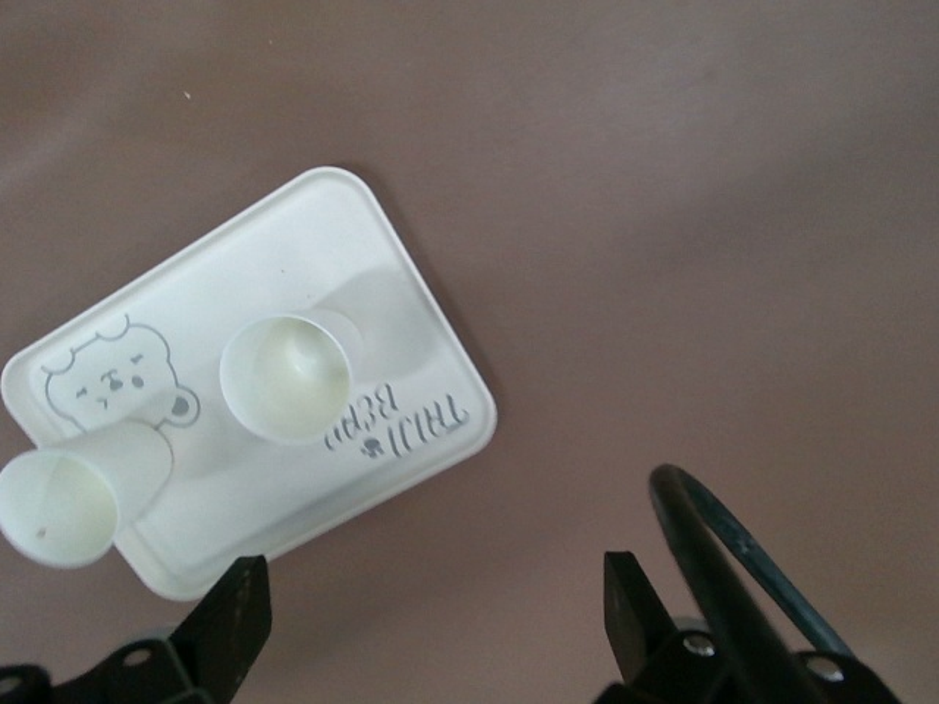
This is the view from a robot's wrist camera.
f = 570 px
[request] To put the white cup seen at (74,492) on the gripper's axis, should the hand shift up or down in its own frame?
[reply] down
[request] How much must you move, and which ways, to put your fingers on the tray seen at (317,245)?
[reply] 92 mm to the left, 107 mm up, 235 mm forward
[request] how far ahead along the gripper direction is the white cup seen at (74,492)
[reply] 169 mm
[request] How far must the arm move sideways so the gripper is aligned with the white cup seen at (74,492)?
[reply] 225 mm to the left
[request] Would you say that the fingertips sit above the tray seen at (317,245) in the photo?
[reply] no
